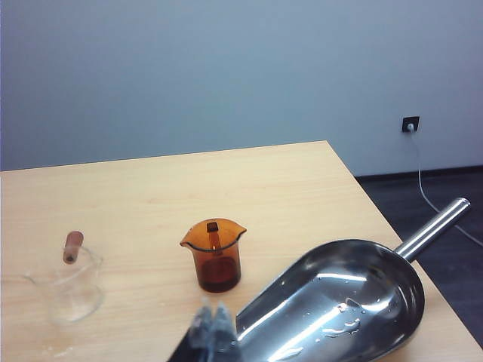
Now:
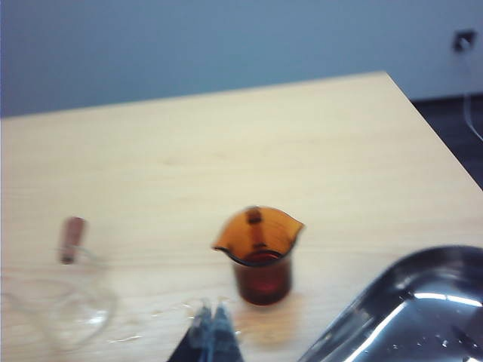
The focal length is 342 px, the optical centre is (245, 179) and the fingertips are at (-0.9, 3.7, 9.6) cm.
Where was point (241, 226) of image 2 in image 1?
[202, 232]
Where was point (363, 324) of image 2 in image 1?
[284, 295]
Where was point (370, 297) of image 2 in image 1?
[290, 276]
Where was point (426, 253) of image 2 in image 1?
[328, 245]
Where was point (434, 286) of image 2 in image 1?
[333, 269]
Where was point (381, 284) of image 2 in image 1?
[298, 268]
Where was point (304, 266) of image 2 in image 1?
[251, 268]
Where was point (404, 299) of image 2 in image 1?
[312, 278]
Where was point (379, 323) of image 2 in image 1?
[294, 293]
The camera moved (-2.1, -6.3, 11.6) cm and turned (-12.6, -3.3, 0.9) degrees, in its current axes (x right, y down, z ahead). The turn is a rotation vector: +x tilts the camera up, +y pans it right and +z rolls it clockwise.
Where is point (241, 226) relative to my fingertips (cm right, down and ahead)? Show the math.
Same point in image 1: (202, 232)
Lens distortion: small
Without the rotation = (202, 232) rotated by (12.6, 3.3, -0.9) degrees = (223, 157)
Shift in y = 157 - 226 = -69 px
Pixels from centre = 157 - 179 = -22 px
Depth = (focal length · move down - pixels from centre · move ahead) / shift = (342 · (-6.3) - (-22) · 11.6) / (-69) = (-2154.6 - (-255.2)) / (-69) = -1899.4 / (-69) = 27.5 cm
Right of the camera = (x - centre x) · depth / focal length = (241 - 245) · 27.5 / 342 = -0.3 cm
Down from the camera = (y - centre y) · depth / focal length = (226 - 179) · 27.5 / 342 = 3.8 cm
Offset = (right, down, depth) - fingertips = (-0.3, 3.8, 27.5) - (-0.9, 3.7, 9.6) = (0.6, 0.1, 17.9) cm
Would closing now pinch that exact spot? no
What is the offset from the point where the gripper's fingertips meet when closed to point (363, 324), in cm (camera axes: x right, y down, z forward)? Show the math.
Same point in image 1: (284, 295)
Lens distortion: small
Without the rotation = (284, 295) rotated by (12.6, 3.3, -0.9) degrees = (303, 216)
Shift in y = 216 - 324 = -108 px
Pixels from centre = 216 - 179 = 37 px
Depth = (focal length · move down - pixels from centre · move ahead) / shift = (342 · (-6.3) - 37 · 11.6) / (-108) = (-2154.6 - 429.2) / (-108) = -2583.8 / (-108) = 23.9 cm
Right of the camera ≈ 8.1 cm
Down from the camera ≈ 10.0 cm
Offset = (right, down, depth) - fingertips = (8.1, 10.0, 23.9) - (-0.9, 3.7, 9.6) = (9.0, 6.3, 14.3) cm
Would closing now pinch that exact spot? no
